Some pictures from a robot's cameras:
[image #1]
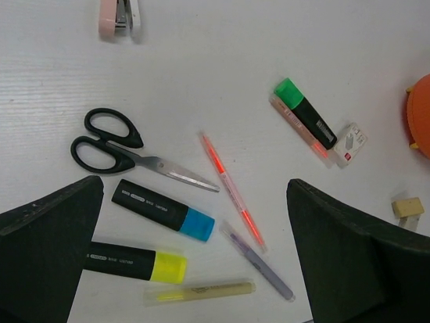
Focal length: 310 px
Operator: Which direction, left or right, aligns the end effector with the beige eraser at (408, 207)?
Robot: right
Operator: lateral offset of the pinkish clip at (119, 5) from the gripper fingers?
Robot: 8.1 cm left
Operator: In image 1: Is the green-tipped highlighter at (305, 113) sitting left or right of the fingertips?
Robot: right
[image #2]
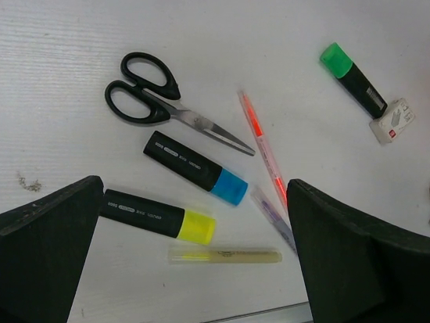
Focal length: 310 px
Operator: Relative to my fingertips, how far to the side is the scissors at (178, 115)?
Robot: 1.9 cm left
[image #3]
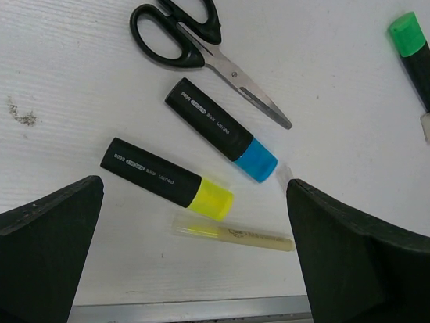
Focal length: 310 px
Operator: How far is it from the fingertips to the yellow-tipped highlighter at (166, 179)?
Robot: 8.0 cm
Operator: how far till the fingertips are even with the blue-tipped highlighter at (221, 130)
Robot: 7.8 cm
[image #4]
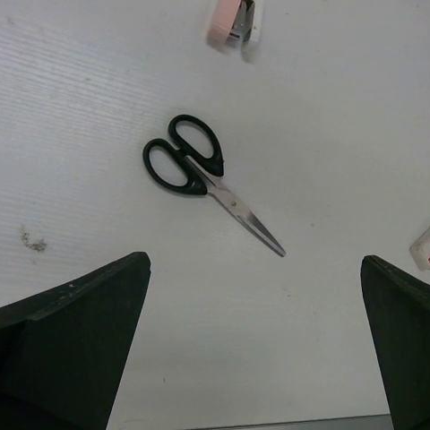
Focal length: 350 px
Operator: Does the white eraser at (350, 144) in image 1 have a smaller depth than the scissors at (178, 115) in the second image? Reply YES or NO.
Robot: NO
